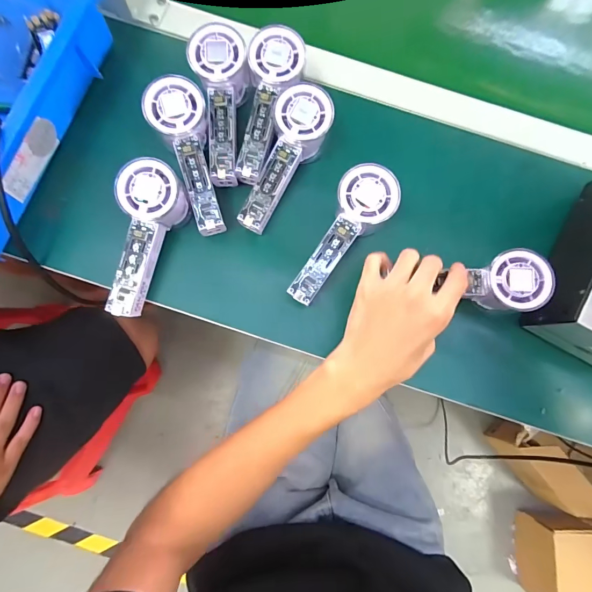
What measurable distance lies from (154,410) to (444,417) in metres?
0.919

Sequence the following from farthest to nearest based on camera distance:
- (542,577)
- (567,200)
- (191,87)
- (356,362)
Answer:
(542,577)
(567,200)
(191,87)
(356,362)

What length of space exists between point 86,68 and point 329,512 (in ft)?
1.867

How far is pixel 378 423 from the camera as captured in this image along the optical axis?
20.00 inches

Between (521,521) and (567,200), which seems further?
(521,521)

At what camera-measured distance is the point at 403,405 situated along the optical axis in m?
1.139

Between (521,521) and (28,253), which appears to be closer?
(28,253)

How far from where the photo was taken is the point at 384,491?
469 millimetres

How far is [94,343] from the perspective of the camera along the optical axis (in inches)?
20.88

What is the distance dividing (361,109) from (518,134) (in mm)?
190

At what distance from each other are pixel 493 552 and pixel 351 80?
1.331m

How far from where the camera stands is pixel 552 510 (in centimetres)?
99.2

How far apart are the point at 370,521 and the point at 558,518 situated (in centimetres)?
88.8

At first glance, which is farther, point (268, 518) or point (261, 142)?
point (268, 518)

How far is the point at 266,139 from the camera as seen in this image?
0.372 meters

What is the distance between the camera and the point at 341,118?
0.418 meters

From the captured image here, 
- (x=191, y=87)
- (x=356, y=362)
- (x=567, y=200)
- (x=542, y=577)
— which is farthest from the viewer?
(x=542, y=577)

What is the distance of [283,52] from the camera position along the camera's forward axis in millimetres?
362

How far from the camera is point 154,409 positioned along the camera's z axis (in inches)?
46.97

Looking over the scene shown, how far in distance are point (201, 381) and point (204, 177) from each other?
1.014 meters

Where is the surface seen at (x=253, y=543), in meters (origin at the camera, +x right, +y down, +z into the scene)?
(-0.044, 0.252, 0.371)

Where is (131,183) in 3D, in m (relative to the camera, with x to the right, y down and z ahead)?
(-0.152, -0.104, 0.335)

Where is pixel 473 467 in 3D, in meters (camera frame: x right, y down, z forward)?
(0.528, 0.511, 1.083)
